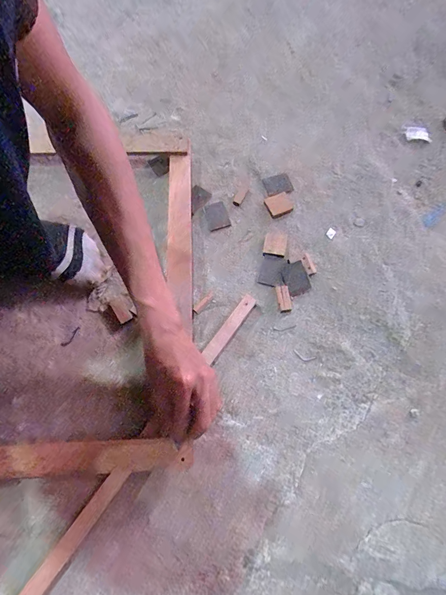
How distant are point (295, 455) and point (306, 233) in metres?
0.329

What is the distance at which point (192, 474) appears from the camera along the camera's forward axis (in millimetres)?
399

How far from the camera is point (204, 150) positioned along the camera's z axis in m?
0.576

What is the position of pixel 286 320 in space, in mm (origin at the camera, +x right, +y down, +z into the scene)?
(94, 34, 477)

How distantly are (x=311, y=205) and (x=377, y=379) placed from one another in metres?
0.291

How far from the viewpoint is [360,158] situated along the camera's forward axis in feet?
1.907

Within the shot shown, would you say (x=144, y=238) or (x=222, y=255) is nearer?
(x=144, y=238)

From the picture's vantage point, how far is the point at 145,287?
372mm

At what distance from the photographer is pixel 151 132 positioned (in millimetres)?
582

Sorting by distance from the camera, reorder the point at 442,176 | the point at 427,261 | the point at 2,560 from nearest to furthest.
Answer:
the point at 2,560, the point at 427,261, the point at 442,176

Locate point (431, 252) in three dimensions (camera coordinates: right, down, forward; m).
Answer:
(0.325, -0.070, 0.502)

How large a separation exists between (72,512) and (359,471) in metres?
0.348

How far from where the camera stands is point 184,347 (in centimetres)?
38.2

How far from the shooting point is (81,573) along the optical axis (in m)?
0.362

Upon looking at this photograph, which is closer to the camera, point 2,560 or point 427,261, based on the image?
point 2,560

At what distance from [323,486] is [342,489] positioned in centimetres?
2.4

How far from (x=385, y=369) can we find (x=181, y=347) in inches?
11.46

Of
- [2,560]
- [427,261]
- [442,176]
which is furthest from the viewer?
[442,176]

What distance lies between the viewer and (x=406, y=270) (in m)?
0.494

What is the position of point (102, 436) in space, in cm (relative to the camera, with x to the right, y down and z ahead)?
(-14.9, 17.1, 39.6)

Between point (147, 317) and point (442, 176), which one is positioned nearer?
point (147, 317)

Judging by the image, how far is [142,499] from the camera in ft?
1.274

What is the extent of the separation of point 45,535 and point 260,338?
1.142ft
